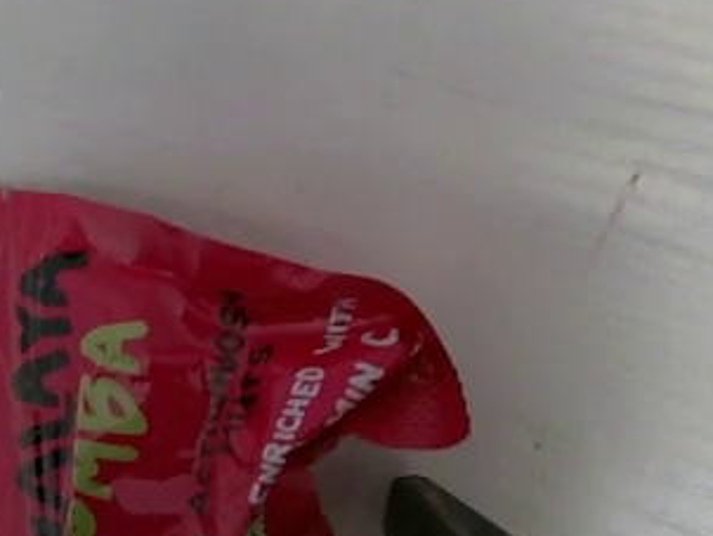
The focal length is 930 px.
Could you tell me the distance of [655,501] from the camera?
0.145 m

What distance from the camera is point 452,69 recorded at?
0.456 ft

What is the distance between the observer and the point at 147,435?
0.119 metres

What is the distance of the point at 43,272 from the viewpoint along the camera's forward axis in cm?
12.4

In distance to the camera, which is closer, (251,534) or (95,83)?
(251,534)

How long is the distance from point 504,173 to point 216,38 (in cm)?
4.7

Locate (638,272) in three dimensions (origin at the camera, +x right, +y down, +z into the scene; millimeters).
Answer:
(39, 1, 140)

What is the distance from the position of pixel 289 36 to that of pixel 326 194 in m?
0.024

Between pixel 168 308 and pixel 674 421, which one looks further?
pixel 674 421

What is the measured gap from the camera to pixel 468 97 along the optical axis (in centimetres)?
13.9

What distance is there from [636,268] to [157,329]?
2.69 inches

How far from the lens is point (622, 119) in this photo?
137 mm

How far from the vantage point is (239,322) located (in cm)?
11.7

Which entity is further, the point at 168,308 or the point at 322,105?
the point at 322,105

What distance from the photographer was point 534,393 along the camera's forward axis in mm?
145

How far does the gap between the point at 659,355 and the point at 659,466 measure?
0.056ft

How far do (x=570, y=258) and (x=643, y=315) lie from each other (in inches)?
0.51

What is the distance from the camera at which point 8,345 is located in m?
0.130

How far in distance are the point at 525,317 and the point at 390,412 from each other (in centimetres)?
3.1

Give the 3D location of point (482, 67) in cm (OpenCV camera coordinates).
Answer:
(1.7, -2.7, 13.8)

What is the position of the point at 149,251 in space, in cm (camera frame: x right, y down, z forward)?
(-2.8, -0.2, 12.3)
